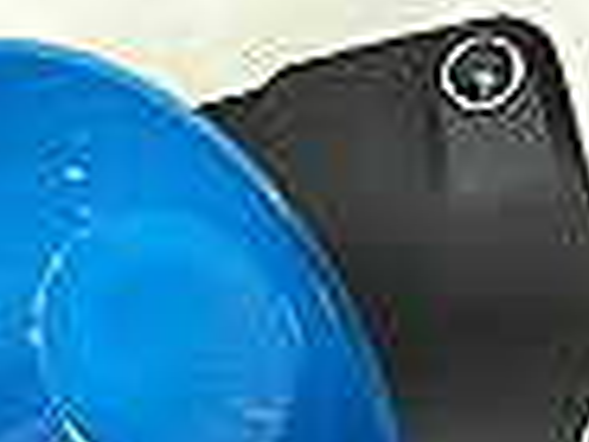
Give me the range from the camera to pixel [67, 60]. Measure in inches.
Approximately 5.3 inches
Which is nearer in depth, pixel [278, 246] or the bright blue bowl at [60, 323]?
Pixel [278, 246]
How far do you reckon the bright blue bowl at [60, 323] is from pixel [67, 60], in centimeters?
Approximately 9.5 centimeters
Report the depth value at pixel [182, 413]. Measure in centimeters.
Approximately 17.2 centimeters
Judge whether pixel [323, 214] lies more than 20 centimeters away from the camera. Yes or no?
Yes
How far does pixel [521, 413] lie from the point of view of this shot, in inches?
Approximately 14.7 inches
